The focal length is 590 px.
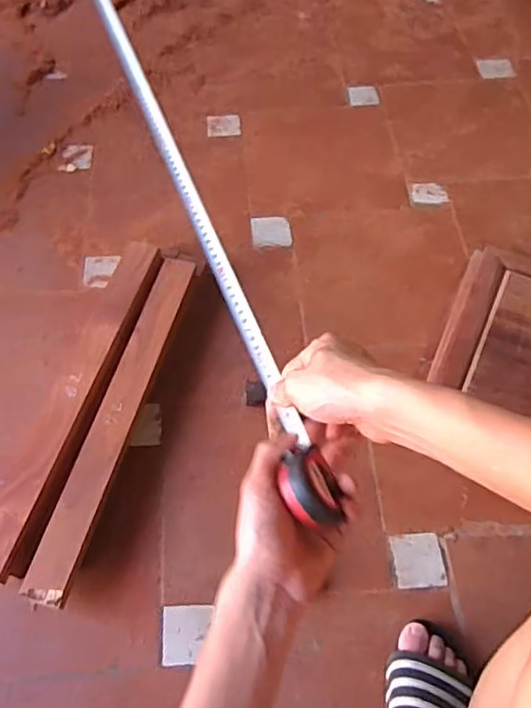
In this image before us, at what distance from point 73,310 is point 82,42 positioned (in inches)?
32.07

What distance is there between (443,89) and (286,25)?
40.9 cm

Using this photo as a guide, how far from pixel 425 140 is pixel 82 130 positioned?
0.693 metres

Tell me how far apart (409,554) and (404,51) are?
1.084 meters

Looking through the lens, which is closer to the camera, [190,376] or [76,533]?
[76,533]

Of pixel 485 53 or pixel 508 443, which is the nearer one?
pixel 508 443

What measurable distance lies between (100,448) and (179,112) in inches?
30.16

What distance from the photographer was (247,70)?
134.4 cm

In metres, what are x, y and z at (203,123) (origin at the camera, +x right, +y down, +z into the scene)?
(-0.129, -0.458, 1.228)

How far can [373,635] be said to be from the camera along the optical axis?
0.721m

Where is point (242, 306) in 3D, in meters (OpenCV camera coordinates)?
(-0.022, -0.042, 0.551)

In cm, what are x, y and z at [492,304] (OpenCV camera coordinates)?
(34.3, -7.1, 93.1)

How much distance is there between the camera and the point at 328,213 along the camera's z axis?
1.118 m

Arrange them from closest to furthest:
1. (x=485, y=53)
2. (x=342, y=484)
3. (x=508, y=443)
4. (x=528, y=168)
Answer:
(x=508, y=443) → (x=342, y=484) → (x=528, y=168) → (x=485, y=53)

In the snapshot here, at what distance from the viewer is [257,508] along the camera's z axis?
16.84 inches

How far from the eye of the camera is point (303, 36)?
1.407 m

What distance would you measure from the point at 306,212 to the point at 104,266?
0.379 m

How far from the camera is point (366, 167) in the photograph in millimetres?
1182

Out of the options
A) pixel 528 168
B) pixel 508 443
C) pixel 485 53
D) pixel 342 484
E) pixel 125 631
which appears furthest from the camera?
pixel 485 53

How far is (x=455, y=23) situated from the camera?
4.798 ft

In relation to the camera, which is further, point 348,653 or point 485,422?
point 348,653

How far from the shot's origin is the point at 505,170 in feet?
3.840

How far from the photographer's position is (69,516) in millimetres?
716
